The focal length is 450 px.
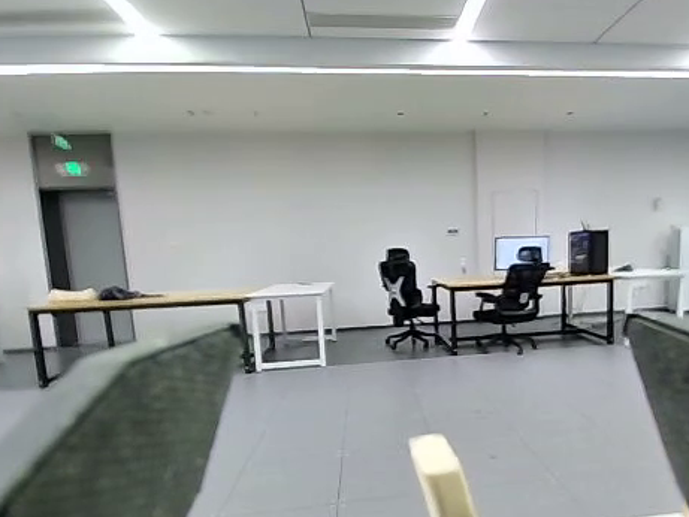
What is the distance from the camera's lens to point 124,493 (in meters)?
0.061

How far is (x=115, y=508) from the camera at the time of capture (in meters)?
0.060

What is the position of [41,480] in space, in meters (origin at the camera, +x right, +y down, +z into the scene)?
(-0.033, 0.024, 0.052)

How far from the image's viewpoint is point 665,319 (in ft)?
0.253

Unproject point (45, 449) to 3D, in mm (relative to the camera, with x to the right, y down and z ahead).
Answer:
(-33, 22, 54)

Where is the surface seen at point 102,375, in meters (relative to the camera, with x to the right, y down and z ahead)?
(-0.032, 0.016, 0.065)

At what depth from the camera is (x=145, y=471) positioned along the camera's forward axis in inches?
2.58

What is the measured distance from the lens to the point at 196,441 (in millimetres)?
79

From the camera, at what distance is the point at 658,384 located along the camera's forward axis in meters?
0.076

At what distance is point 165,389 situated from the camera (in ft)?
0.235

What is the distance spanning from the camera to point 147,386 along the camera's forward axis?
2.68 inches

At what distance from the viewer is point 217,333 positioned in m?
0.088
